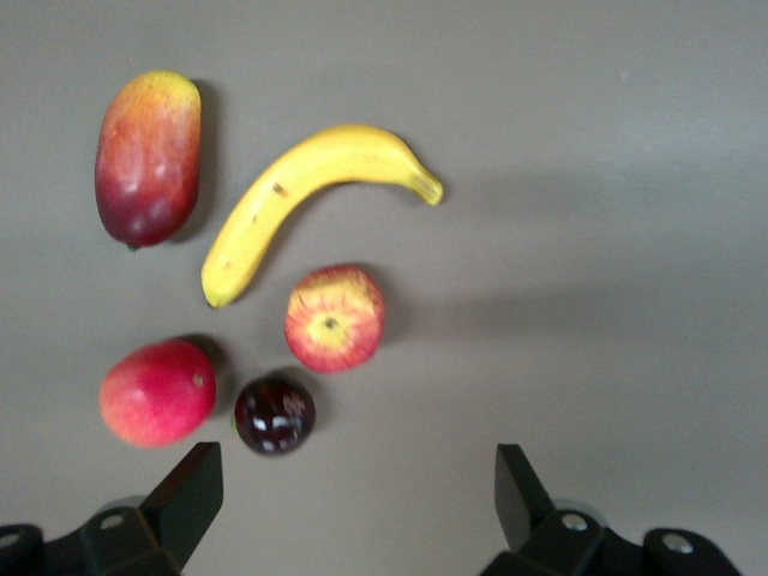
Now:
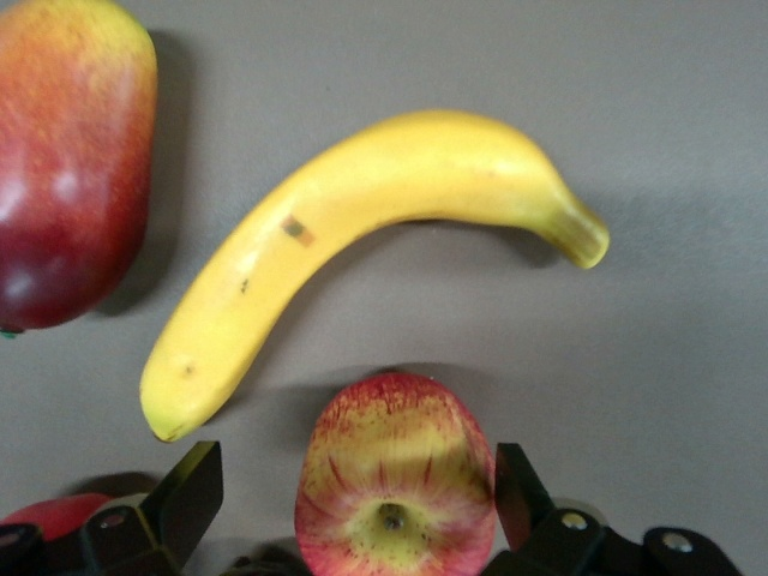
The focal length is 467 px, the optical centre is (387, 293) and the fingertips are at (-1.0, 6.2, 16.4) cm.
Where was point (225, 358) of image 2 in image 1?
[246, 257]
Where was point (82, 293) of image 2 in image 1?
[169, 226]
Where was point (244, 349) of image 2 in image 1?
[256, 253]
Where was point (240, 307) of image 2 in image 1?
[252, 230]
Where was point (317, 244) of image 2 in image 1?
[290, 196]
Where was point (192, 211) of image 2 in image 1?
[221, 181]
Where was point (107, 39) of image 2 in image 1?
[179, 95]
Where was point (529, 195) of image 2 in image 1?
[397, 167]
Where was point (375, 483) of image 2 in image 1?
[320, 305]
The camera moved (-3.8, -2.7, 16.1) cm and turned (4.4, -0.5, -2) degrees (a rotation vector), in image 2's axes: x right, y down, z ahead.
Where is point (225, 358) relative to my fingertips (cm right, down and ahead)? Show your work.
In image 1: (246, 257)
Lens distortion: small
Corrected for the turn = (246, 257) rotated by (-4.4, 0.5, 2) degrees = (252, 288)
Shift in y = 288 − 358 = -70 px
Pixels from centre = 288 − 293 = -5 px
Depth = (focal length × move down − pixels from centre × move ahead) ÷ shift = (467 × (-2.7) − (-5) × 16.1) ÷ (-70) = (-1260.9 − (-80.5)) ÷ (-70) = -1180.4 ÷ (-70) = 16.9 cm
Right of the camera = (x − centre x) × depth ÷ focal length = (225 − 387) × 16.9 ÷ 467 = -5.9 cm
Down from the camera = (y − centre y) × depth ÷ focal length = (358 − 293) × 16.9 ÷ 467 = 2.4 cm
From the fingertips = (right, down, depth) − fingertips = (-5.9, 2.4, 16.9) − (-1.0, 6.2, 16.4) = (-4.9, -3.8, 0.5) cm
Would closing now pinch that exact spot? no
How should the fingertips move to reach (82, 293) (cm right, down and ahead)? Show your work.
In image 1: (169, 226)
Lens distortion: small
Corrected for the turn = (169, 226) rotated by (-4.4, 0.5, 2) degrees = (178, 255)
Shift in x = 178 − 82 = 96 px
Pixels from centre = 178 − 387 = -209 px
Depth = (focal length × move right − pixels from centre × move ahead) ÷ shift = (467 × (-3.8) − (-209) × 16.1) ÷ 96 = (-1774.6 − (-3364.9)) ÷ 96 = 1590.3 ÷ 96 = 16.6 cm
Right of the camera ≈ -11.0 cm
Down from the camera ≈ 0.0 cm
From the fingertips = (right, down, depth) − fingertips = (-11.0, 0.0, 16.6) − (-1.0, 6.2, 16.4) = (-10.0, -6.2, 0.2) cm
Would closing now pinch that exact spot? no
